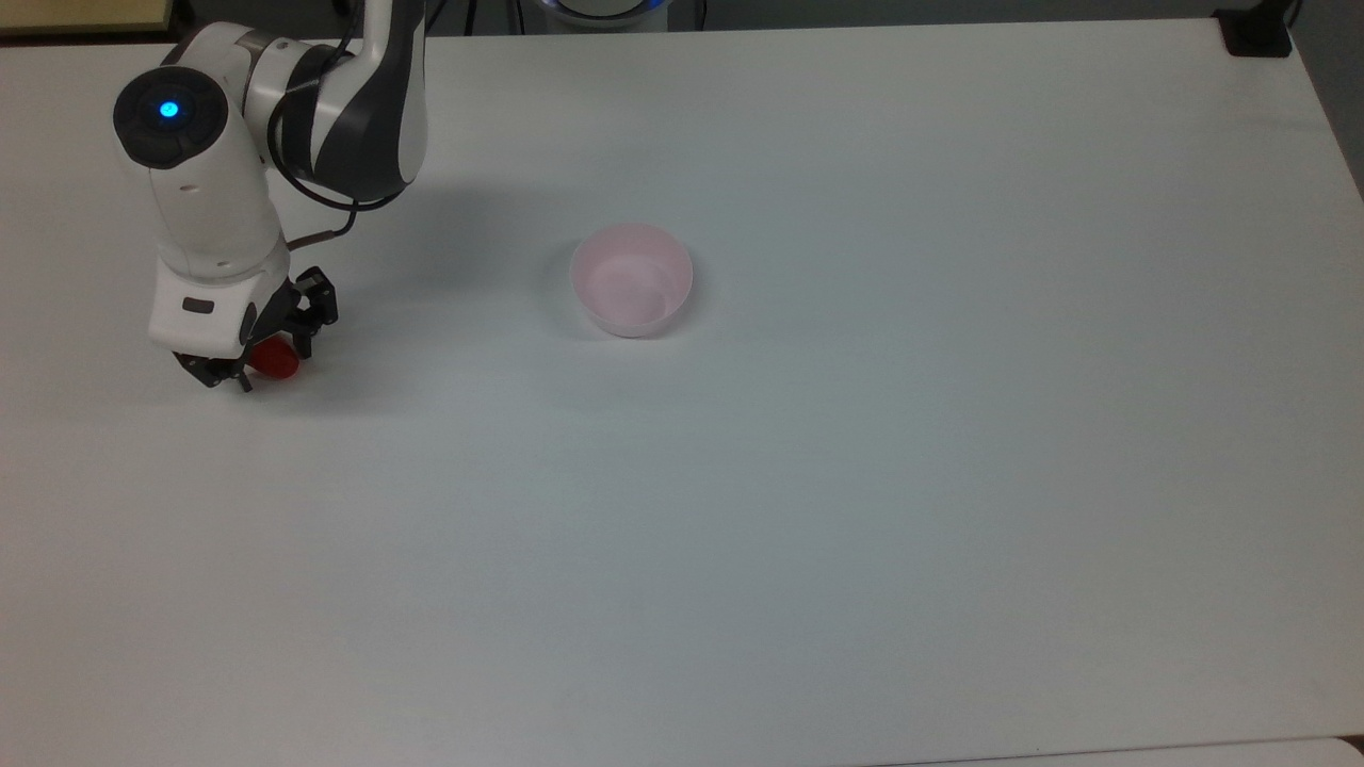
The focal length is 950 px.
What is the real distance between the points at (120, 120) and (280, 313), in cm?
22.0
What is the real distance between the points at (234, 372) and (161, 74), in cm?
31.4
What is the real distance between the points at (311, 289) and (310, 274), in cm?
1.6
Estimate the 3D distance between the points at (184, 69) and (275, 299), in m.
0.204
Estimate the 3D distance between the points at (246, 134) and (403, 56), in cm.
12.2
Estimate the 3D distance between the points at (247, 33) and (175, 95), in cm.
10.0
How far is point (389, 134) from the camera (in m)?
0.671
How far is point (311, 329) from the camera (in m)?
0.879
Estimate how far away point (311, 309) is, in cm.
88.1
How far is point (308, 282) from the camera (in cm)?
84.0
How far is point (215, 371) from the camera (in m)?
0.831
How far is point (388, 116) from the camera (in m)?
0.668
